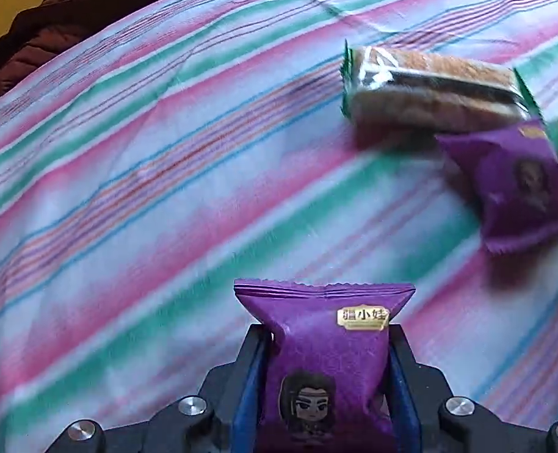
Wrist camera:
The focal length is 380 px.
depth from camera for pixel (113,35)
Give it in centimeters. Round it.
~28 centimeters.
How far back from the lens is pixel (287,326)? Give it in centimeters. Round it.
~10 centimeters.
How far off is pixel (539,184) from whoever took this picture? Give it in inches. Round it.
~5 inches.
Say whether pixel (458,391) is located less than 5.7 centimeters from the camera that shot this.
Nope.
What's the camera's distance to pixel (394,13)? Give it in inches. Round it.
~10 inches.
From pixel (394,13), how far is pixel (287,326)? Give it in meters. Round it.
~0.25 meters.
